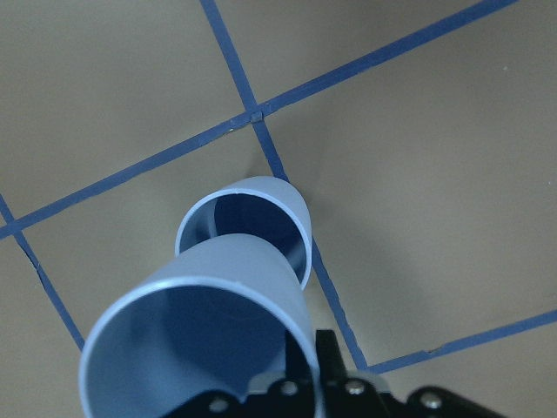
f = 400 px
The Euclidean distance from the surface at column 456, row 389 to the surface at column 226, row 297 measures 0.235 m.
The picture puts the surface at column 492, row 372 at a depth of 0.336 m.
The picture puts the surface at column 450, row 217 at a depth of 0.311 m.
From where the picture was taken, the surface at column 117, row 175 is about 0.338 m away.
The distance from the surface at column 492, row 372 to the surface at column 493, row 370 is 0.002 m.
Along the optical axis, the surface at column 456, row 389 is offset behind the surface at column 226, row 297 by 0.109 m.
